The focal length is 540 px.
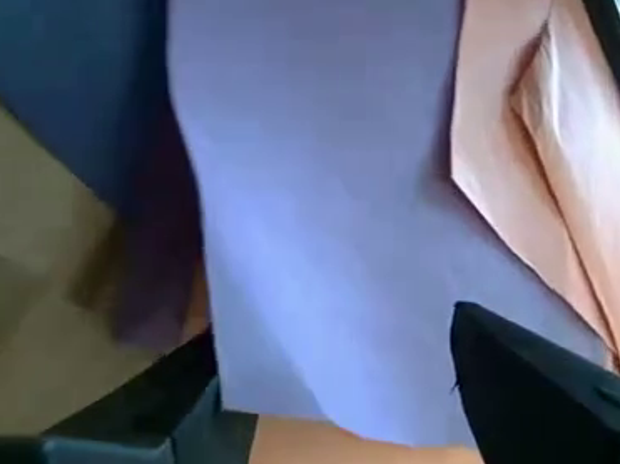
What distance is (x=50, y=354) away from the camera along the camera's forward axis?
0.298 ft

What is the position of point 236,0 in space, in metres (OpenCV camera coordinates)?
(-0.018, -0.058, 0.135)

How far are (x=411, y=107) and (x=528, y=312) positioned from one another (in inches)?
4.40

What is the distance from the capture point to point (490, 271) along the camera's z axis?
0.217 meters

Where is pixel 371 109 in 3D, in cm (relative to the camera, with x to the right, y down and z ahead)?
(2.0, -3.9, 17.2)

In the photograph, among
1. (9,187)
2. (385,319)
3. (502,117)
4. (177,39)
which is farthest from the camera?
(502,117)

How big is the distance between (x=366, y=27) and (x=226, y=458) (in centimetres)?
14.5

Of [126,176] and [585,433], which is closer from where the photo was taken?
[585,433]

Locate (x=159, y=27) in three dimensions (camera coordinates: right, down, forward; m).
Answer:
(-0.033, -0.045, 0.118)

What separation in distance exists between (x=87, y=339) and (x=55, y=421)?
0.014 meters

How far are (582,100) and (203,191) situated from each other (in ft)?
1.046

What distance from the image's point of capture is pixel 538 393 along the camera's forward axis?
0.241ft

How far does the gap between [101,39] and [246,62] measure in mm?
38

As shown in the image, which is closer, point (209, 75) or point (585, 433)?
point (585, 433)

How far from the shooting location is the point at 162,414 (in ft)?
0.201

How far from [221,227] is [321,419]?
5.4 cm

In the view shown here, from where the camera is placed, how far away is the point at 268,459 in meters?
0.120

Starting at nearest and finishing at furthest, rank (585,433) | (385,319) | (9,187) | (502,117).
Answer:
(585,433), (9,187), (385,319), (502,117)

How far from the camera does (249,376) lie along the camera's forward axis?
88 millimetres

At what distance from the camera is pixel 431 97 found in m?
0.201

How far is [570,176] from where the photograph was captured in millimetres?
311

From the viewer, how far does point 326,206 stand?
0.149m

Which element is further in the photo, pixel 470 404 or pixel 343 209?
pixel 343 209
